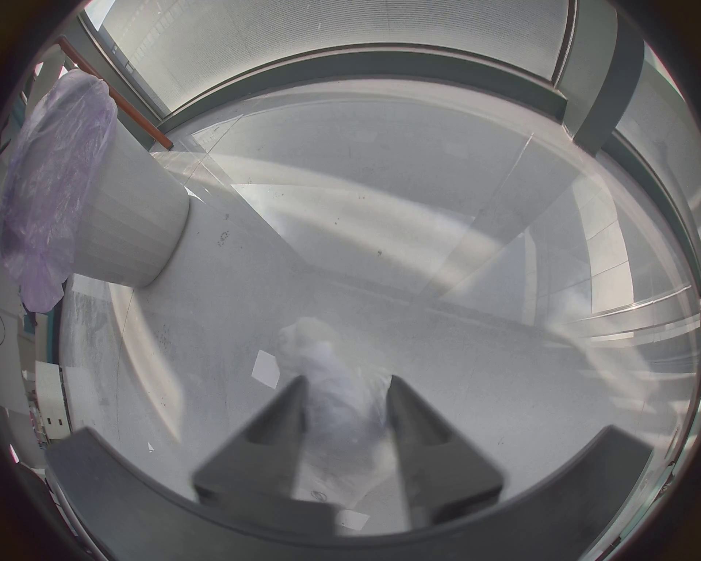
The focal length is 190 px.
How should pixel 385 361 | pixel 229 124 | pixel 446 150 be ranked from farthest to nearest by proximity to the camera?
pixel 229 124, pixel 446 150, pixel 385 361

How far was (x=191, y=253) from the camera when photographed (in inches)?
7.66

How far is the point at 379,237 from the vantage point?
157 mm

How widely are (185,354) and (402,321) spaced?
22.6 cm

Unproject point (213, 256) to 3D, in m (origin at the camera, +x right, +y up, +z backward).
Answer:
(-0.155, 0.028, -0.185)

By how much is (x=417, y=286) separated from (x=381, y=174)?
4.77 inches

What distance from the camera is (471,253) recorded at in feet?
0.458

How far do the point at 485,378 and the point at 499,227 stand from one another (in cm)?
13.0

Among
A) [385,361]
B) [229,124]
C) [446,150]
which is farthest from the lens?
[229,124]

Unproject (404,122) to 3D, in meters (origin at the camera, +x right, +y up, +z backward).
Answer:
(0.072, 0.211, -0.199)

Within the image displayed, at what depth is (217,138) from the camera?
279 mm

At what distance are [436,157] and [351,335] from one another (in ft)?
0.668

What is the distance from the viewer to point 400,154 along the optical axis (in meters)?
0.182

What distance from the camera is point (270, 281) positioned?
16.3 centimetres

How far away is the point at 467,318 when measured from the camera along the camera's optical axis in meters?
0.127

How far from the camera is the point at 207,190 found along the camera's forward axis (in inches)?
8.97

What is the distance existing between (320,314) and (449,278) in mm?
106

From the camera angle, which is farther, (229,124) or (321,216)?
(229,124)

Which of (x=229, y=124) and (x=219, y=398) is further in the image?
(x=229, y=124)

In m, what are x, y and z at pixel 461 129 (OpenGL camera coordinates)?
(0.147, 0.200, -0.182)

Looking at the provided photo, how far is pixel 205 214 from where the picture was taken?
8.29 inches

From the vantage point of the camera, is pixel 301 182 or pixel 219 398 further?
pixel 301 182

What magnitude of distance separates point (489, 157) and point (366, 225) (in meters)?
0.176
